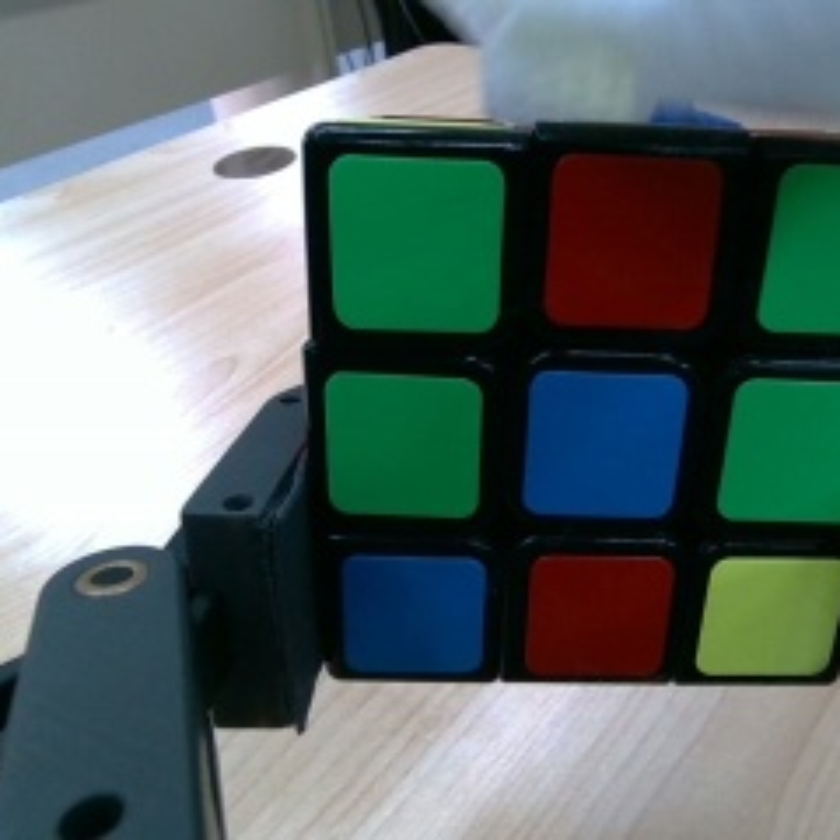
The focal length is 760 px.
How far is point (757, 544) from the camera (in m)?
0.083
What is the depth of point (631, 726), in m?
0.171
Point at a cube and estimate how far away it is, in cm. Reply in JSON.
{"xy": [607, 421], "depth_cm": 7.9}
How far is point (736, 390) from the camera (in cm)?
7.8
